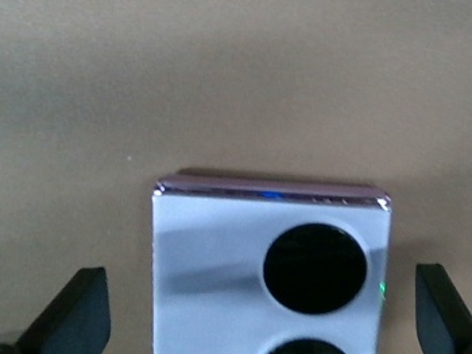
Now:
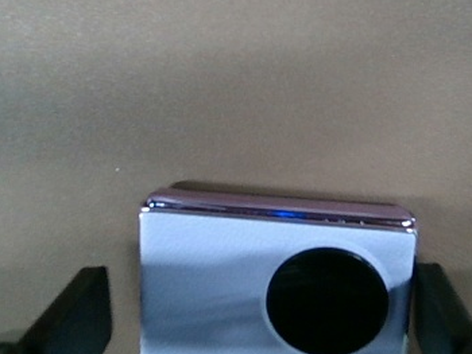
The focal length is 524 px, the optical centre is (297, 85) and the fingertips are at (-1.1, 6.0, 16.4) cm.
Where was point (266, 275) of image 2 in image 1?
[263, 247]
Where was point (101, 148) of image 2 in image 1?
[114, 138]
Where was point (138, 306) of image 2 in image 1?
[149, 278]
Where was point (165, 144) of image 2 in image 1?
[171, 134]
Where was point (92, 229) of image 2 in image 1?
[105, 210]
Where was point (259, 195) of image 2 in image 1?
[256, 179]
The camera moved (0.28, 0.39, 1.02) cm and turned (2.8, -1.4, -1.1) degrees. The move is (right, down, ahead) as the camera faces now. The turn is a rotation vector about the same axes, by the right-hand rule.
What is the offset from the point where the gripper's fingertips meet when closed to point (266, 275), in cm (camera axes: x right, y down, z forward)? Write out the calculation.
Match in image 1: (263, 247)
Lens distortion: small
Corrected for the turn = (263, 247) rotated by (-2.8, 1.4, 1.1) degrees = (272, 275)
Disparity in x = 272 − 266 = 6 px, too small to triangulate
Depth ≈ 13.4 cm
Right of the camera = (x − centre x) × depth / focal length = (266 − 297) × 13.4 / 524 = -0.8 cm
Down from the camera = (y − centre y) × depth / focal length = (275 − 85) × 13.4 / 524 = 4.9 cm
Offset = (right, down, depth) − fingertips = (-0.8, 4.9, 13.4) − (-1.1, 6.0, 16.4) = (0.3, -1.1, -3.0) cm
Is that point where the fingertips would close? maybe
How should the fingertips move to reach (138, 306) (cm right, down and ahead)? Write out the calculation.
Match in image 1: (149, 278)
Lens distortion: small
Corrected for the turn = (149, 278) rotated by (-2.8, 1.4, 1.1) degrees = (156, 303)
Disparity in x = 156 − 138 = 18 px
Pixels from centre = 156 − 297 = -141 px
Depth = (focal length × move right − pixels from centre × move ahead) / disparity = (524 × 0.28 − (-141) × 1.02) / 18 = (146.72 − (-143.82)) / 18 = 290.54 / 18 = 16.1 cm
Right of the camera = (x − centre x) × depth / focal length = (138 − 297) × 16.1 / 524 = -4.9 cm
Down from the camera = (y − centre y) × depth / focal length = (306 − 85) × 16.1 / 524 = 6.8 cm
Offset = (right, down, depth) − fingertips = (-4.9, 6.8, 16.1) − (-1.1, 6.0, 16.4) = (-3.8, 0.8, -0.3) cm
Is that point where the fingertips would close? maybe
